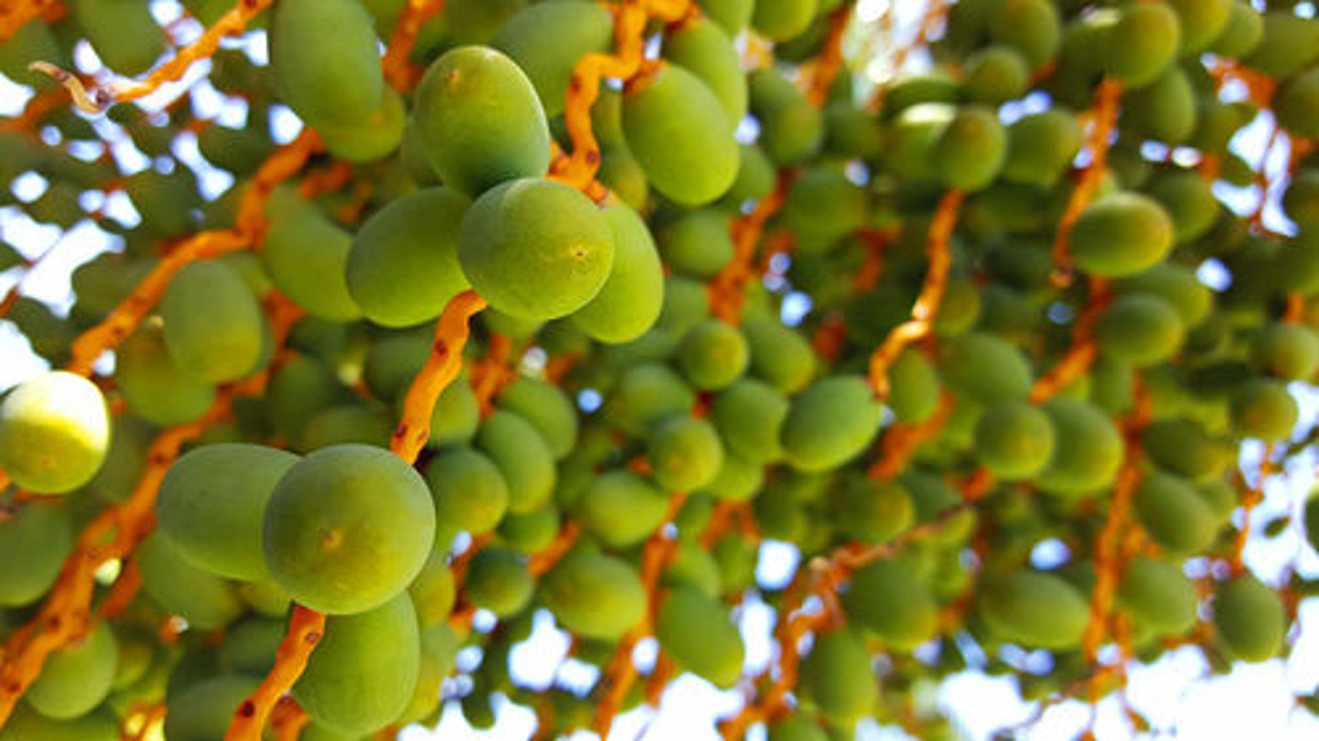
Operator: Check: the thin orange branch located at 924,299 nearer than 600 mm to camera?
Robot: Yes
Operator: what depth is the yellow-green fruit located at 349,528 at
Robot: Roughly 188 mm.
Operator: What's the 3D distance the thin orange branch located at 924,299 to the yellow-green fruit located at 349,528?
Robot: Somewhere around 141 mm.
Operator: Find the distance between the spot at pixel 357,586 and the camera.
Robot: The depth is 190 mm.
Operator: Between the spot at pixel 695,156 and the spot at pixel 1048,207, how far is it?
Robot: Roughly 111 mm in a straight line.
